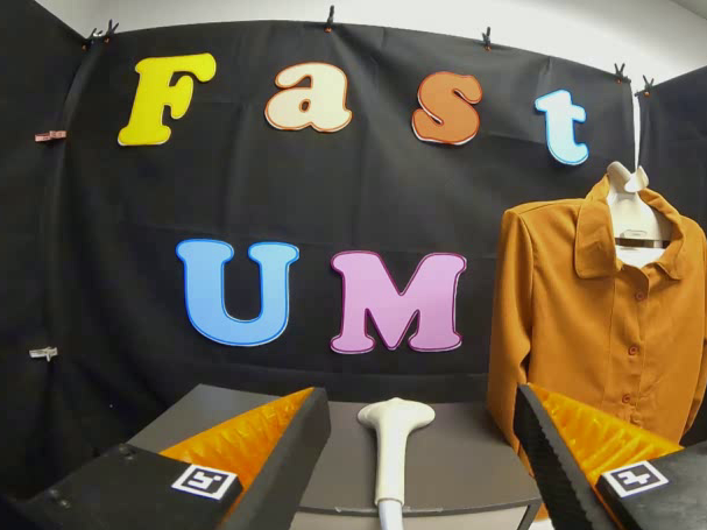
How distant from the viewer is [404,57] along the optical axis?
96.5 cm

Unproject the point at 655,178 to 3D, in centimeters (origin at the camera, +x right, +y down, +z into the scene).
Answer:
(105.8, -33.4, 100.8)

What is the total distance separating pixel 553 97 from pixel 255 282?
1125 mm

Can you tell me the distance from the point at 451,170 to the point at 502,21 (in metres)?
0.720

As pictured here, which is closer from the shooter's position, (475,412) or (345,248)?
(475,412)

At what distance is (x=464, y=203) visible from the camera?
1004 mm

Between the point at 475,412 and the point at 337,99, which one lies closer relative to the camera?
the point at 475,412

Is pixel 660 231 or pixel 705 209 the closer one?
pixel 660 231

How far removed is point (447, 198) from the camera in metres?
1.001

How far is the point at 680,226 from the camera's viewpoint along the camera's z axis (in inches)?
17.08

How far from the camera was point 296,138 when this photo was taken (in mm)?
964

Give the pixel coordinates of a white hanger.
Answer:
(634, 219)

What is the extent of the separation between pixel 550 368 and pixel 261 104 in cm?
98.2

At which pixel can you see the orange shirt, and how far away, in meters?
(603, 319), 0.455 meters

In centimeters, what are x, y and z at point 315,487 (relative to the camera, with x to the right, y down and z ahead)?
(-6.4, 32.1, 40.2)

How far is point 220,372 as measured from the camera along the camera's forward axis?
3.270ft

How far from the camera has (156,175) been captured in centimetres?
93.0

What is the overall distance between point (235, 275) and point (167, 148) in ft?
1.462

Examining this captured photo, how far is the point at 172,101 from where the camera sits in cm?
91.2
